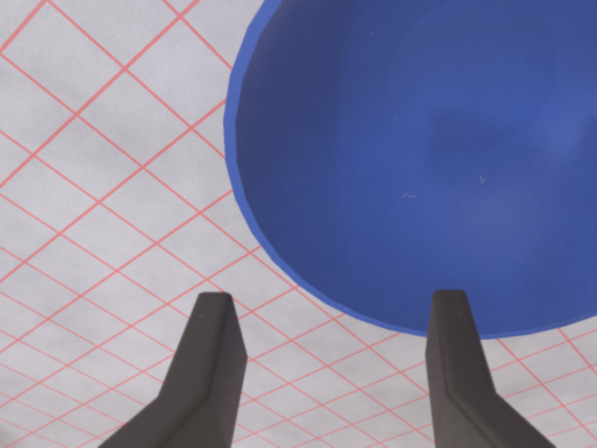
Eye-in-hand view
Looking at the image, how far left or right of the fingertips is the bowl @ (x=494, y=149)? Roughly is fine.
right: 6 centimeters
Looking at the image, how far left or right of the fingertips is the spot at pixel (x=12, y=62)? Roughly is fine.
left: 11 centimeters
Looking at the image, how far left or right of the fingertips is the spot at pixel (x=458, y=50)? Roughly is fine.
right: 4 centimeters
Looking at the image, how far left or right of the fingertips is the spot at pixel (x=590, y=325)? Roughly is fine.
right: 12 centimeters
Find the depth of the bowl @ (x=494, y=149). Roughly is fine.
20 centimeters
